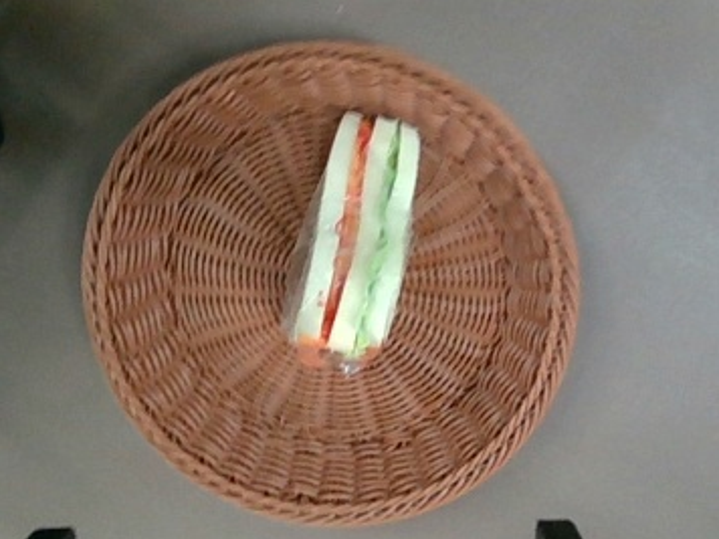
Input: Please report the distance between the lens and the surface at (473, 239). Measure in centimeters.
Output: 48.4 centimeters from the camera.
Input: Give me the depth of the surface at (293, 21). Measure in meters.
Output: About 0.485 meters.
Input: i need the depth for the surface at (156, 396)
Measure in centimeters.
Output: Roughly 50.5 centimeters.
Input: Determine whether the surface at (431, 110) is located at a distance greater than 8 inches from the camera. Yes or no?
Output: Yes.
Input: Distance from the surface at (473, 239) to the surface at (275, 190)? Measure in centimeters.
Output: Just about 12.6 centimeters.
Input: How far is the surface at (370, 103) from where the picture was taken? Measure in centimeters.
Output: The depth is 46.4 centimeters.
